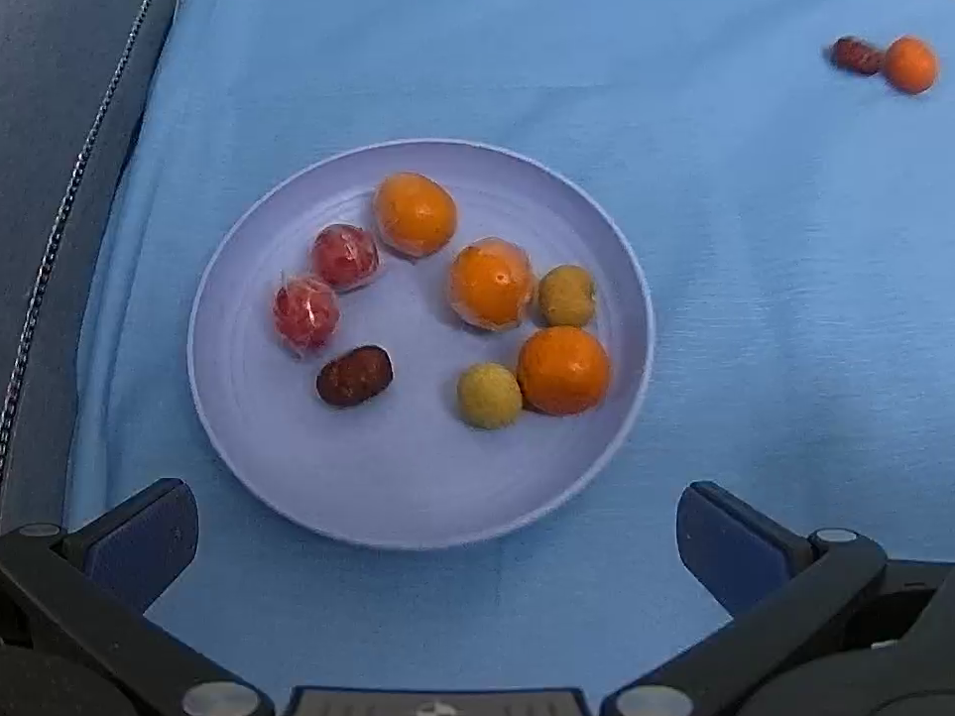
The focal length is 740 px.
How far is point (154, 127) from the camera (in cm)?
38.9
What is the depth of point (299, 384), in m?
0.318
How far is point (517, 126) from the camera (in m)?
0.395
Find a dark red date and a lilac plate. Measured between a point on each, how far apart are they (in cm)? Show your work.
Dark red date: at (857, 54), depth ≈ 39.3 cm
Lilac plate: at (267, 440), depth ≈ 30.3 cm
Gap in the image plane ≈ 39.9 cm
Depth gap = 39.3 - 30.3 = 9.0 cm
Straight-line distance = √(gap in the image plane² + depth gap²) = √(39.9² + 9.0²) = 40.9 cm
